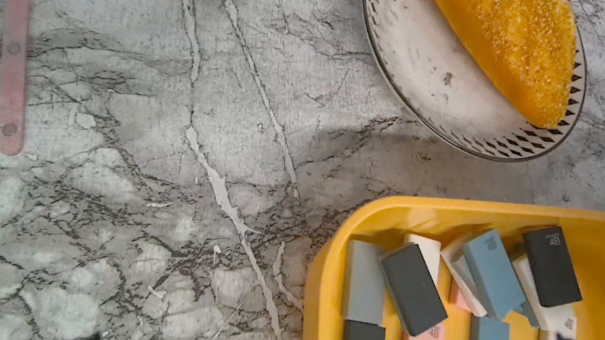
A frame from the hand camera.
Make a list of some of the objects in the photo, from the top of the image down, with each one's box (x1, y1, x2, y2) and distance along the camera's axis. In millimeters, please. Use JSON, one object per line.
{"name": "black rectangular block", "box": [522, 227, 582, 307], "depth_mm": 290}
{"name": "blue rectangular block", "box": [463, 230, 527, 320], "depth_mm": 275}
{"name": "white rectangular block", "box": [441, 237, 486, 316], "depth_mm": 290}
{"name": "black rectangular block", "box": [381, 243, 447, 337], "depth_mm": 262}

